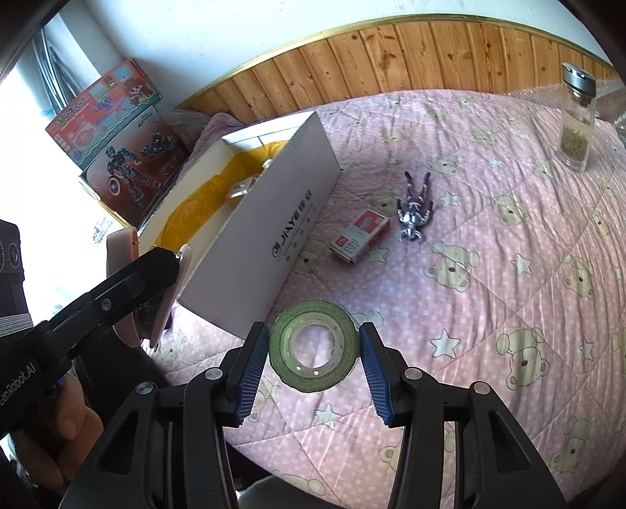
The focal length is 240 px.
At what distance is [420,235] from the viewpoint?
257 millimetres

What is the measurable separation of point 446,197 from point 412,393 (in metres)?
0.28

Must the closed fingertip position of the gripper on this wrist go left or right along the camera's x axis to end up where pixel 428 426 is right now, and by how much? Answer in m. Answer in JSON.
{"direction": "right", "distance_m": 0.031}

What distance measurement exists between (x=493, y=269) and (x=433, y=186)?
0.15 meters

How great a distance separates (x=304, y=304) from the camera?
0.404 ft

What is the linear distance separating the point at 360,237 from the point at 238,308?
0.16 meters

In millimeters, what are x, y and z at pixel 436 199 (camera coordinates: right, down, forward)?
(163, -87, 279)

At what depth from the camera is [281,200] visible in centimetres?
26.3

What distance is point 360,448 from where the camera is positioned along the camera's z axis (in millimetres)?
165

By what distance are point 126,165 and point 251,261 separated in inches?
32.20

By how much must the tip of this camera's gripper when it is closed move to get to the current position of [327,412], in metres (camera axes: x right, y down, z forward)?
(0.012, 0.101, 0.067)

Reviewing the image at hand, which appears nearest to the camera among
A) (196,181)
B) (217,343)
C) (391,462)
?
(391,462)

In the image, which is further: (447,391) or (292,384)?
(292,384)

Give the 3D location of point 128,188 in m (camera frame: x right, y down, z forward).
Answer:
(-0.672, -0.279, 0.657)

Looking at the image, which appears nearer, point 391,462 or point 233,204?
point 391,462

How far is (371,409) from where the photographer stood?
183 millimetres

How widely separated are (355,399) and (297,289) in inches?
5.72

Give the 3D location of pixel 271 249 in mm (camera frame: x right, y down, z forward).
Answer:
(-46, -17, 263)

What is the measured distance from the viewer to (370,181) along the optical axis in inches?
13.53

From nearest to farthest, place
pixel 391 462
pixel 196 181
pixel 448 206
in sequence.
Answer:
pixel 391 462 < pixel 448 206 < pixel 196 181

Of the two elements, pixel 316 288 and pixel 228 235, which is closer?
pixel 228 235

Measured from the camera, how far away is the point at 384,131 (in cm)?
41.0

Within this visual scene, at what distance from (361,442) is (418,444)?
16.6cm

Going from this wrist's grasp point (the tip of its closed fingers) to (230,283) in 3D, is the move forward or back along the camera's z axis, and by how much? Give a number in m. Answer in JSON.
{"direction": "forward", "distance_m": 0.092}

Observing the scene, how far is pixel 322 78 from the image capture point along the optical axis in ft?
1.77

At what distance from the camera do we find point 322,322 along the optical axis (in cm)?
11.9

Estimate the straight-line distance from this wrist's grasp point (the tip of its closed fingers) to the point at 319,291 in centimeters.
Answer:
14.6
